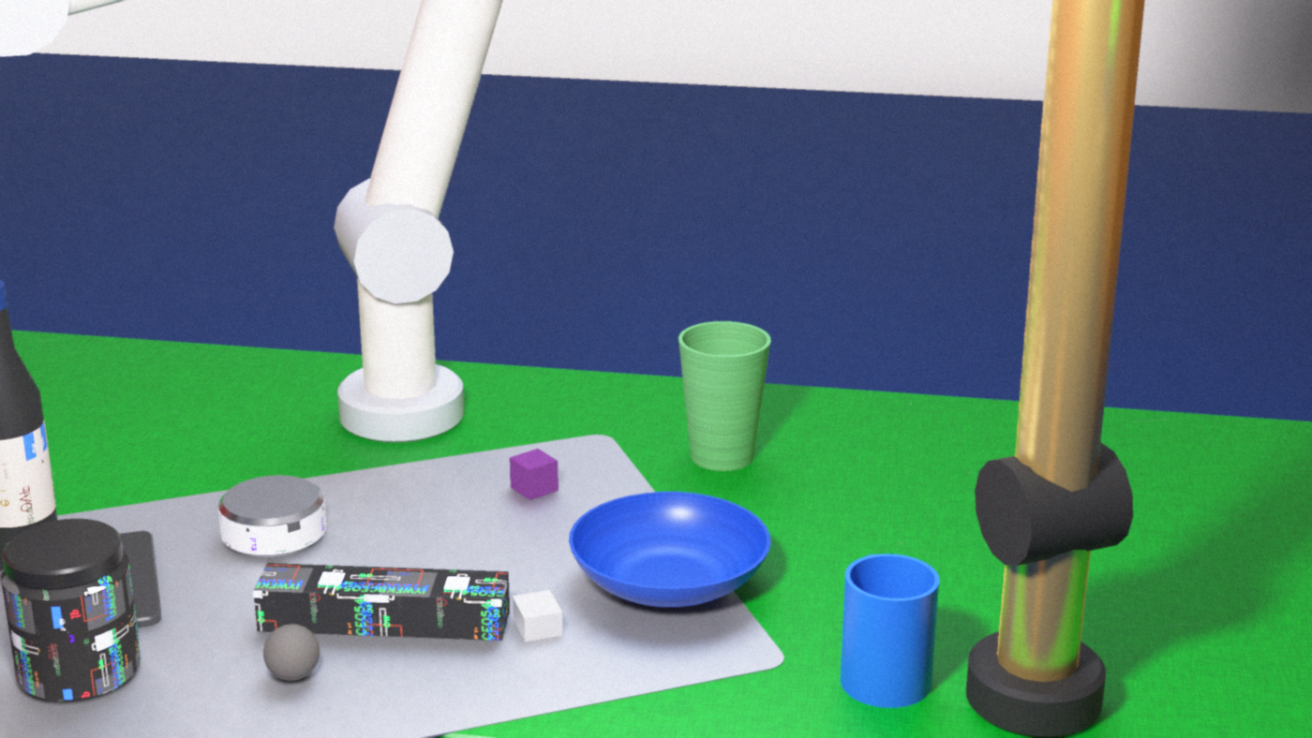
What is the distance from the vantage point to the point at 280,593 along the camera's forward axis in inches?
55.64

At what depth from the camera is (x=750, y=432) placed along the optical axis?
167.4 centimetres

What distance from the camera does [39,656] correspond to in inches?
52.00

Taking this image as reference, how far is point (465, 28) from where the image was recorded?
5.322 feet

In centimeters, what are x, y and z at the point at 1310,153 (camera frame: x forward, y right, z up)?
(530.2, 181.9, 60.0)

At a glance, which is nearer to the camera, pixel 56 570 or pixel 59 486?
pixel 56 570

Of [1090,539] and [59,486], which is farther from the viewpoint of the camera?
[59,486]

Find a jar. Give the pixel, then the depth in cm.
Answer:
(70, 610), 130.7 cm

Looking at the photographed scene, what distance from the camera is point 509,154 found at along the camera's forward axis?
17.223 ft

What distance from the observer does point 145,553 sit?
4.987ft

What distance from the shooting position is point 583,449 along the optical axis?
171.7cm

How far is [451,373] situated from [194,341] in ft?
7.784

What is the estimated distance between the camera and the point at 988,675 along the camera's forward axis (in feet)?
4.322

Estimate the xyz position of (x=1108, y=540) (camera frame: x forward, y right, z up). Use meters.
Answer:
(1.276, 0.302, -0.115)

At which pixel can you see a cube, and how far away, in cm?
(533, 474), 161.8 cm

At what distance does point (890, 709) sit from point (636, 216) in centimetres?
349.9

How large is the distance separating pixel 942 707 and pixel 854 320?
283.8cm

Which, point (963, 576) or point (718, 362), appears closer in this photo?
point (963, 576)

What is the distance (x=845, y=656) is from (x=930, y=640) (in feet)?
0.200
